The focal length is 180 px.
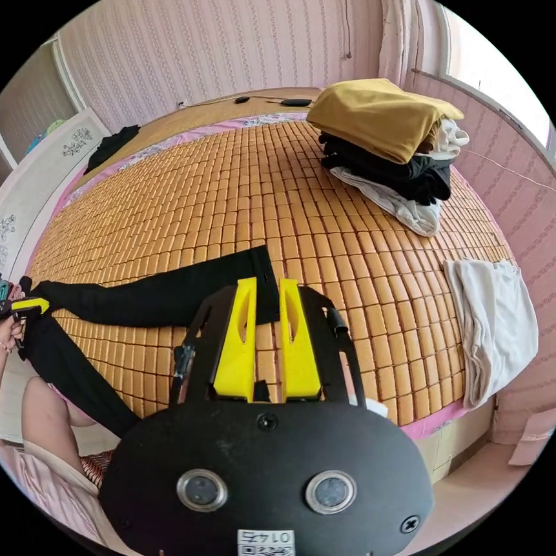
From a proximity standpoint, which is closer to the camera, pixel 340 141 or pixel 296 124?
pixel 340 141

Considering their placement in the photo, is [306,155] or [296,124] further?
[296,124]

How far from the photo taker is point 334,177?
35.0 centimetres

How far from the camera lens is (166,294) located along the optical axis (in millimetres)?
248

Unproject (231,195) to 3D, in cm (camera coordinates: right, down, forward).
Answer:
(-9.5, -17.1, 34.6)

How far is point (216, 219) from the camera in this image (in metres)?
0.316

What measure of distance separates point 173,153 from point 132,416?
0.760 metres

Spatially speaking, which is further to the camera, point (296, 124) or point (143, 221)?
point (296, 124)

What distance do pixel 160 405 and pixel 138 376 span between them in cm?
5.8

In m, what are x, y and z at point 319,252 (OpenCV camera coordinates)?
(0.063, -0.039, 0.266)

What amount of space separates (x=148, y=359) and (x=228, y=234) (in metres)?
0.236

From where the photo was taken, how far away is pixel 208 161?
425mm

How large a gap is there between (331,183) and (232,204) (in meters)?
0.209

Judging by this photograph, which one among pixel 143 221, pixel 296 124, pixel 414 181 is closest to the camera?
pixel 414 181

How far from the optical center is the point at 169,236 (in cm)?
31.0

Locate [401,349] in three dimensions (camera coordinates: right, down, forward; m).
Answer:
(0.161, 0.092, 0.194)

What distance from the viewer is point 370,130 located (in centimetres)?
21.0

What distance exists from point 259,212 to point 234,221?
0.157ft

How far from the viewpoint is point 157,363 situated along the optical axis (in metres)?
0.207

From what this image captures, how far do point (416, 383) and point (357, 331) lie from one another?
0.371ft

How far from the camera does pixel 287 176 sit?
0.359m

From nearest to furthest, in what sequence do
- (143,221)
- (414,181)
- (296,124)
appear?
(414,181) → (143,221) → (296,124)

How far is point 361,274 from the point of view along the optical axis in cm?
24.6
